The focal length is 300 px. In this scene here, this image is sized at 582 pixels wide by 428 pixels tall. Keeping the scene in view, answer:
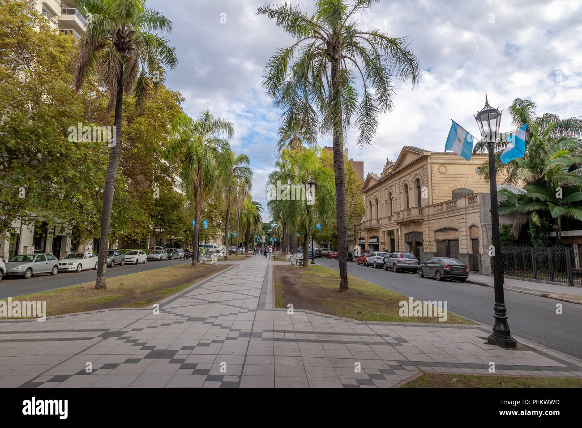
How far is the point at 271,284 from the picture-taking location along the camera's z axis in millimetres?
13539

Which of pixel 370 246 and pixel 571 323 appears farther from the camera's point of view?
pixel 370 246

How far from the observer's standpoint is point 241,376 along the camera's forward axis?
412 centimetres

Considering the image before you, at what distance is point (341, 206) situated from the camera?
11.4 m

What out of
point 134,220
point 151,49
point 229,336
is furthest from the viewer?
point 134,220

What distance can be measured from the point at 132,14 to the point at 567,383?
589 inches

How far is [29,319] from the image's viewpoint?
733 cm

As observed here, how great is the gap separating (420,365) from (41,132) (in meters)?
21.2

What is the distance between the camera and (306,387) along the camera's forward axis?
3836 mm

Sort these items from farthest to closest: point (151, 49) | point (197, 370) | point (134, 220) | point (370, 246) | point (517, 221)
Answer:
point (370, 246), point (134, 220), point (517, 221), point (151, 49), point (197, 370)

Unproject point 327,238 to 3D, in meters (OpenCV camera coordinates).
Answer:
(6.10, 4.21, 50.94)

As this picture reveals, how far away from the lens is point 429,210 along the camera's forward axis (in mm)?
31109

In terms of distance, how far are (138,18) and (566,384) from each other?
589 inches

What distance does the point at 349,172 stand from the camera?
140ft

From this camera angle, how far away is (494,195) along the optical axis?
263 inches

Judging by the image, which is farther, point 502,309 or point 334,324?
point 334,324

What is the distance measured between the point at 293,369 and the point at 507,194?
23.3 metres

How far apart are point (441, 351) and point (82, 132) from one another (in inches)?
896

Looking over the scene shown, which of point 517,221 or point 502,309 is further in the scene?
point 517,221

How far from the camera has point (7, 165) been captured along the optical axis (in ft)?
59.5

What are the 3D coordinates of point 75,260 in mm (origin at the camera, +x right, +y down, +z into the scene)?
(-15650, 3404, 21891)

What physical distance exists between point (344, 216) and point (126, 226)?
18891mm

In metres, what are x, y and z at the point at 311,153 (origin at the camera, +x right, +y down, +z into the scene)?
(1.47, -4.35, 21.73)
